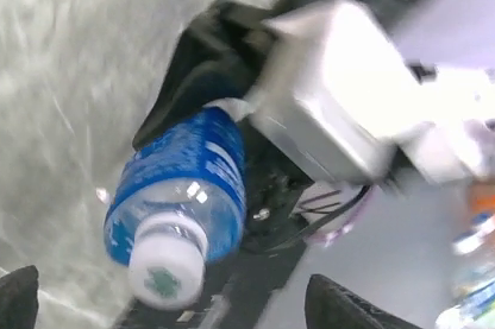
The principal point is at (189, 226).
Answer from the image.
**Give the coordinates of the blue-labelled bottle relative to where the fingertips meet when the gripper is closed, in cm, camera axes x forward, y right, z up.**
(4.1, 0.0, 2.0)

